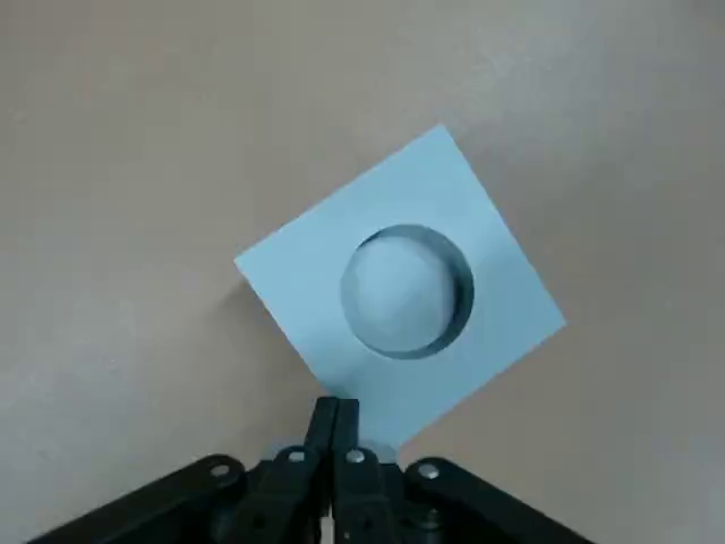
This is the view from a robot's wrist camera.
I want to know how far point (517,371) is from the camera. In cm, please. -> 25.2
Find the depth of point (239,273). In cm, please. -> 23.4
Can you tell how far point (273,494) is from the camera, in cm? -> 8.7
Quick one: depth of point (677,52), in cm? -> 25.3
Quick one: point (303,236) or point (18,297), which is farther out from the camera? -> point (18,297)
